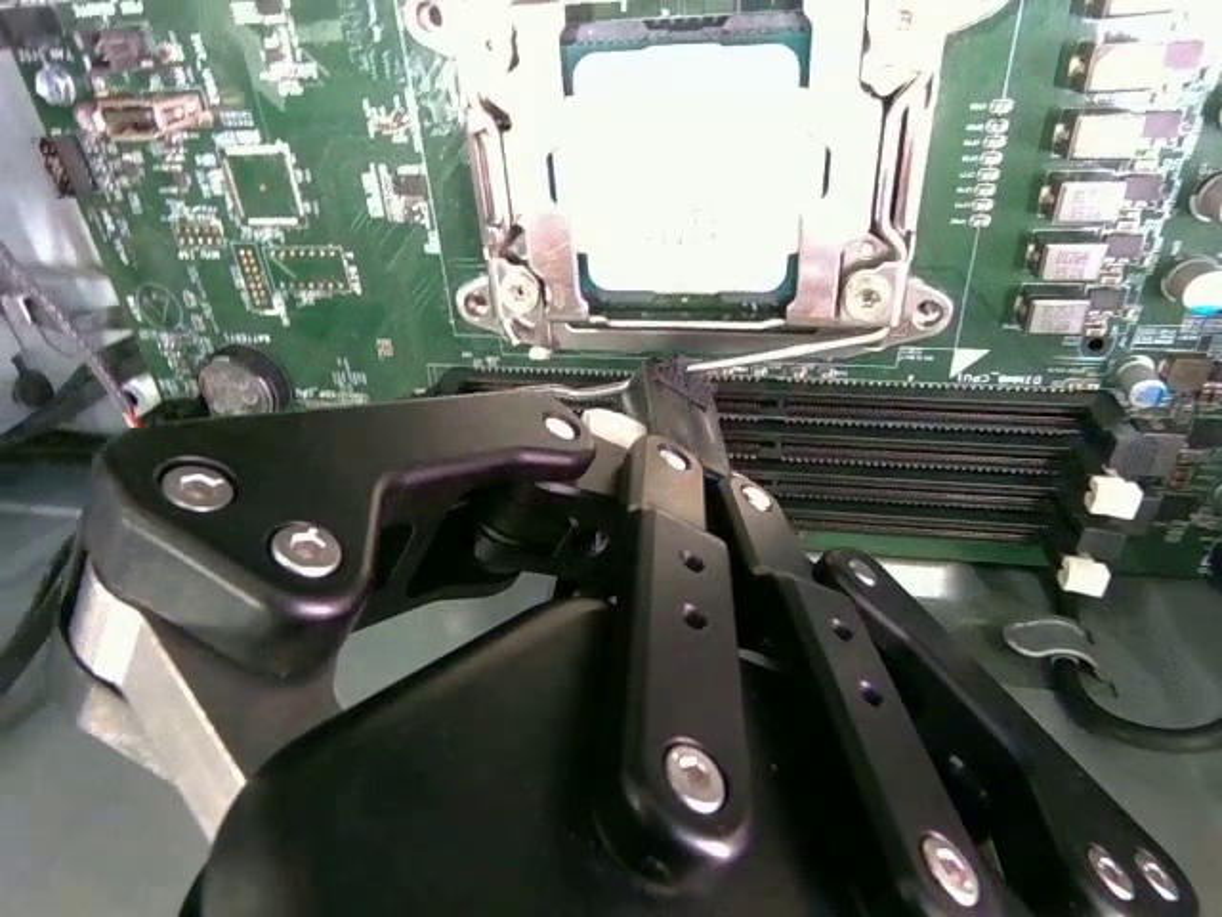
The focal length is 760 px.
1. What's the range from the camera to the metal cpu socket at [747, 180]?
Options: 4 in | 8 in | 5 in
5 in
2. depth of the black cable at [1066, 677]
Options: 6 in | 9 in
6 in
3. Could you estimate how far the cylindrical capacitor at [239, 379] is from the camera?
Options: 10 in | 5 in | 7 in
7 in
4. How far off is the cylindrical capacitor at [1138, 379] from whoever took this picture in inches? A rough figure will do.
6 in
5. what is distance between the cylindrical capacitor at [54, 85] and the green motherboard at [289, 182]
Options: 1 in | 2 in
2 in
